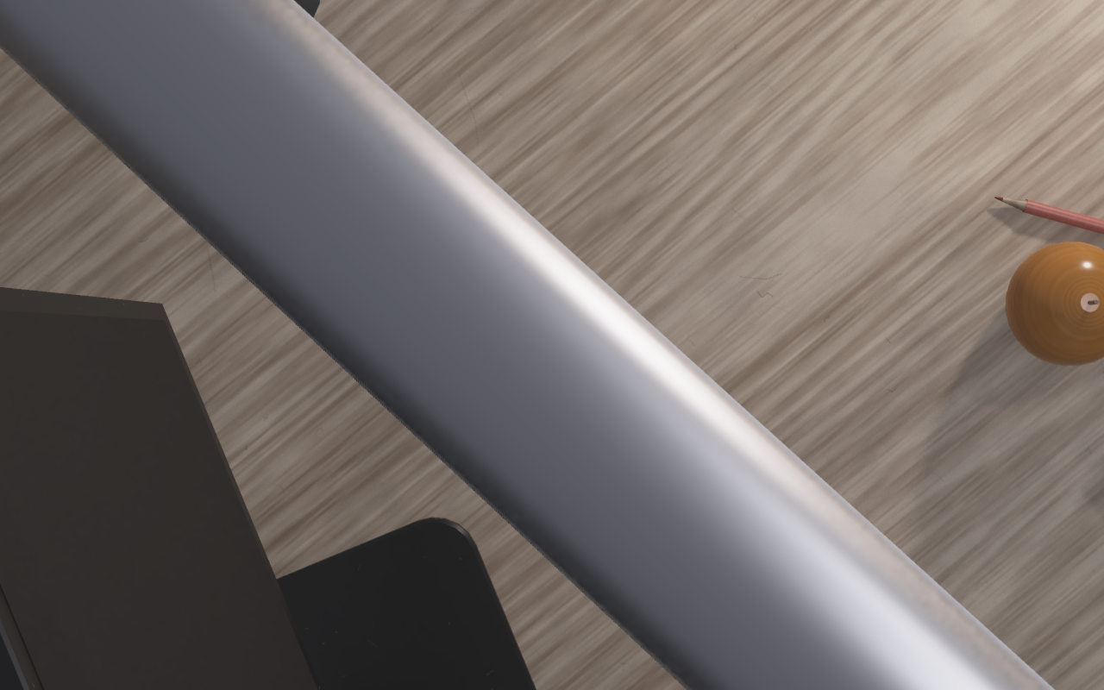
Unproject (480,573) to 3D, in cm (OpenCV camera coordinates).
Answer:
(-4.0, 12.9, 86.9)

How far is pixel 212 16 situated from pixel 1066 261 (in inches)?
23.58

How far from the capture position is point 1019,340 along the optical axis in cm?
84.8

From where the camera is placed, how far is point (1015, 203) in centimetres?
87.3

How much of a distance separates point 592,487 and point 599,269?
22.09 inches

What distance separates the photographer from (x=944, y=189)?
0.879m

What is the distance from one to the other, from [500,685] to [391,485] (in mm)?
129

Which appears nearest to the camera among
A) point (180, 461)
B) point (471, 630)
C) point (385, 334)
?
point (385, 334)

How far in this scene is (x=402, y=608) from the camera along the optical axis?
0.869 m

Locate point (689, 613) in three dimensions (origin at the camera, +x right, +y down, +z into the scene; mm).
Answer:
(29, 56, 322)

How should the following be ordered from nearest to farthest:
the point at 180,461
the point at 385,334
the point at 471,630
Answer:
the point at 385,334, the point at 180,461, the point at 471,630

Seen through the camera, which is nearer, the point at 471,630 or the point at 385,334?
the point at 385,334

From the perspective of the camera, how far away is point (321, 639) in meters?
0.869

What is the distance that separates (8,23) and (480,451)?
145 millimetres

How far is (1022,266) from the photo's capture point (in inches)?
33.24

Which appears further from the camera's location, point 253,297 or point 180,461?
point 253,297

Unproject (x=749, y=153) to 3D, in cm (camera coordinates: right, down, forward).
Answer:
(11.3, -10.9, 87.9)

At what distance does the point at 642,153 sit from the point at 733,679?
0.584 meters

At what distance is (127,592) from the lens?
51.8 centimetres

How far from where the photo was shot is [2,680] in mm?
411

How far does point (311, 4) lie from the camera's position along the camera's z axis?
22.57 inches

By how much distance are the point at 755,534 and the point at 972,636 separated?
52 mm
